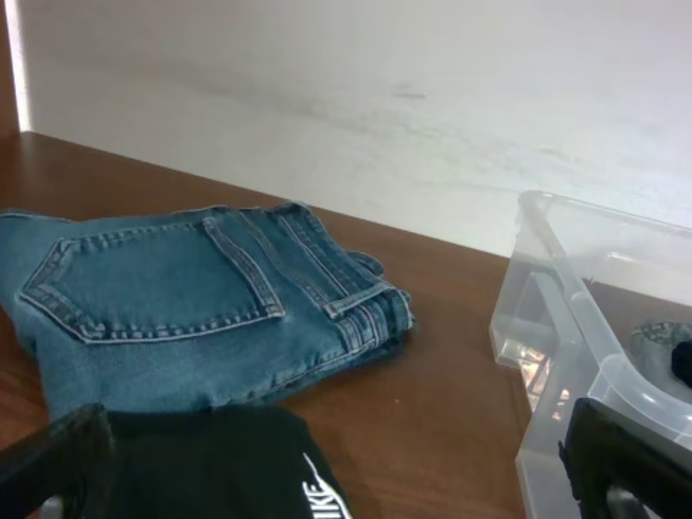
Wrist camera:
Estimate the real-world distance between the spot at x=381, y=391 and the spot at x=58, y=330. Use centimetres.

22.0 cm

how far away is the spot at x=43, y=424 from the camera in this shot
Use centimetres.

27.4 cm

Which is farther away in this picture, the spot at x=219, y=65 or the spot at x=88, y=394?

The spot at x=219, y=65

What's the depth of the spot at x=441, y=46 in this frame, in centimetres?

53.1 cm

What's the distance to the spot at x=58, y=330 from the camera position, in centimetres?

25.8 cm

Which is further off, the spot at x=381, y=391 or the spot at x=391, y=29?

The spot at x=391, y=29

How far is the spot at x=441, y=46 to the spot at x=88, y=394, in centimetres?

49.0 cm

